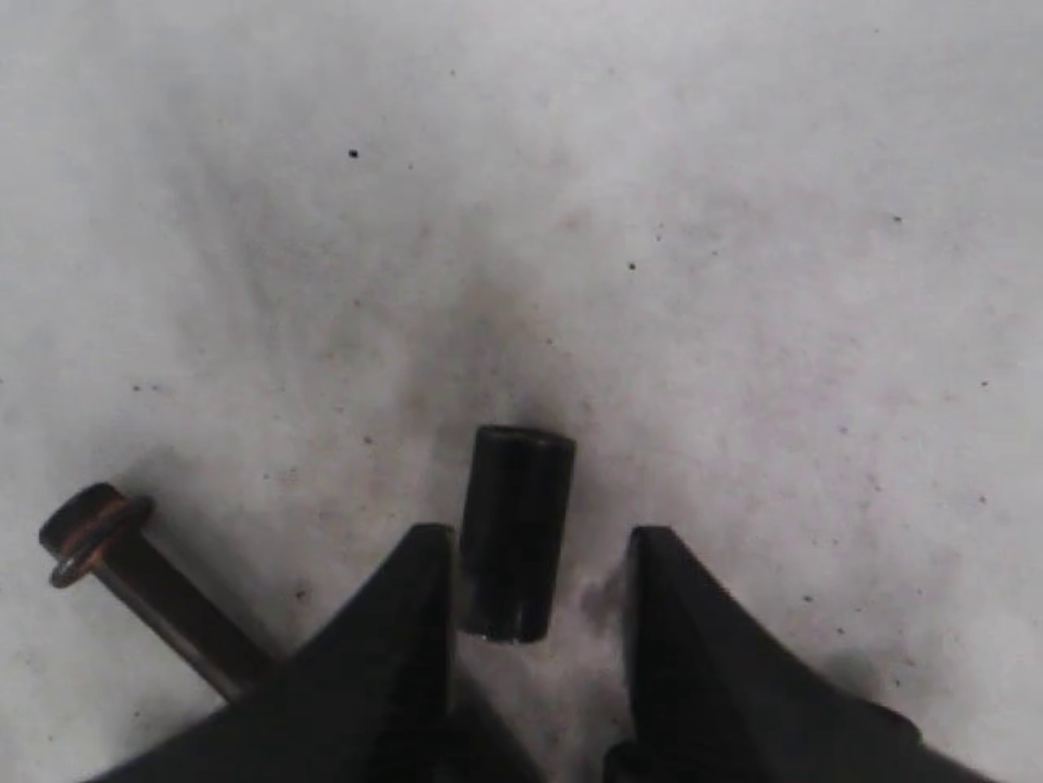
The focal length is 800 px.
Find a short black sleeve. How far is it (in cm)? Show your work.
Position in the image: (515, 530)
Opposite edges: (494, 642), (528, 428)
Apparent span = √((528 − 494)² + (642 − 428)²) = 217 px
True span ≈ 3.5 cm
Distance = focal length × true span / apparent span = 800 × 3.5 / 217 = 12.9 cm
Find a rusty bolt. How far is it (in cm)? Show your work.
Position in the image: (140, 571)
Opposite edges: (55, 512), (270, 655)
Apparent span = √((270 − 55)² + (655 − 512)²) = 258 px
True span ≈ 4.5 cm
Distance = focal length × true span / apparent span = 800 × 4.5 / 258 = 14.0 cm
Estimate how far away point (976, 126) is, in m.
0.144
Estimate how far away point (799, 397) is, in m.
0.144
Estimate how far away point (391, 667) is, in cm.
7.8
